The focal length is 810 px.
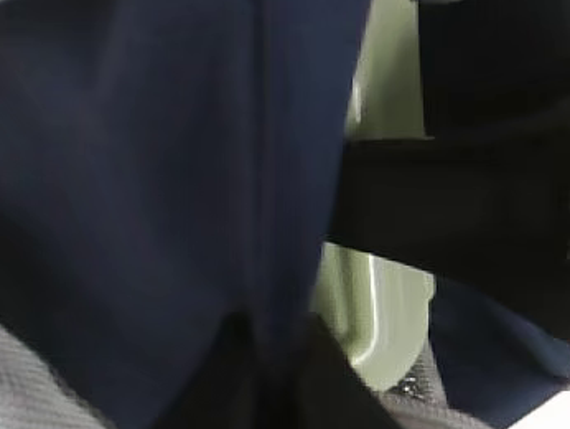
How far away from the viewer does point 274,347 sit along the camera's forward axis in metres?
0.106

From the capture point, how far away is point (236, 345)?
106 millimetres

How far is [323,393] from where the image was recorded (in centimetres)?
9.4

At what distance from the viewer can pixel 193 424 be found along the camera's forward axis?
86 mm
